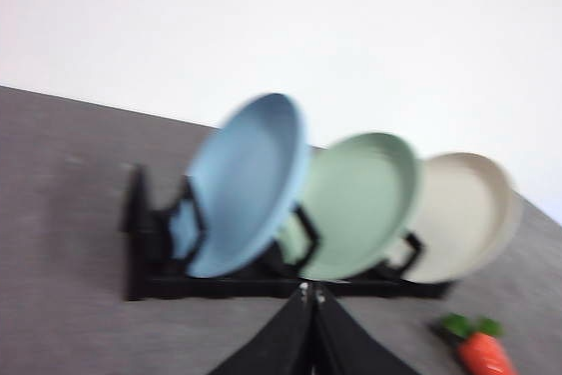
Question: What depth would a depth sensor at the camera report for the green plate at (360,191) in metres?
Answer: 0.54 m or so.

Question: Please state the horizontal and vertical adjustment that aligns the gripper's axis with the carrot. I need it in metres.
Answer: Shift 0.18 m right and 0.25 m down.

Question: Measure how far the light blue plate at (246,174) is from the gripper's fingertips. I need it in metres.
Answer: I estimate 0.36 m.

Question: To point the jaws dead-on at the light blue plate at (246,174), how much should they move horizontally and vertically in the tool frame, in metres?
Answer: The gripper should go 0.07 m left and 0.06 m down.

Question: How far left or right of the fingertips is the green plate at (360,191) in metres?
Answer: About 0.06 m right.

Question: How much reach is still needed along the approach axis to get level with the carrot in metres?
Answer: Estimated 0.29 m.

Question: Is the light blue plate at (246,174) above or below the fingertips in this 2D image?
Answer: In the 2D image, the light blue plate at (246,174) is above the fingertips.

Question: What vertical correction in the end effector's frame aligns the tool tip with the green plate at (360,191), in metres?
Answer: The up/down move of the end effector in its own frame that lines it up with the green plate at (360,191) is 0.10 m down.

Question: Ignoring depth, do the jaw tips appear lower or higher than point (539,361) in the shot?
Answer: The jaw tips are higher in the shot.

